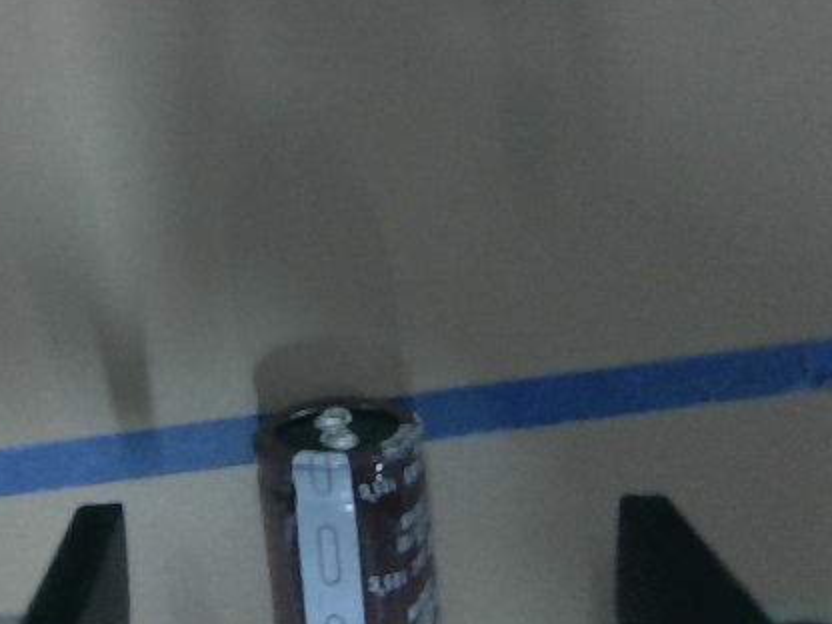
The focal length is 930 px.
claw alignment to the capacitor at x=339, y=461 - left by 0cm and up by 1cm
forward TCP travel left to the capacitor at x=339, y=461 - 1cm
